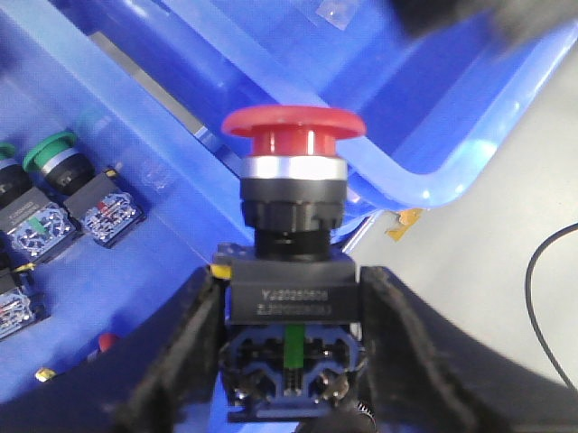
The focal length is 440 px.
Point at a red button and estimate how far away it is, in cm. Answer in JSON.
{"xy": [293, 145], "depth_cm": 10.1}
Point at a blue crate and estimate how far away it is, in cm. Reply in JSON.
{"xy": [433, 181], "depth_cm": 19.4}
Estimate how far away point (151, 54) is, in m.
0.24
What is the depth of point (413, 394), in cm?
7.8
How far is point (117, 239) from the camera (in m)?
0.30
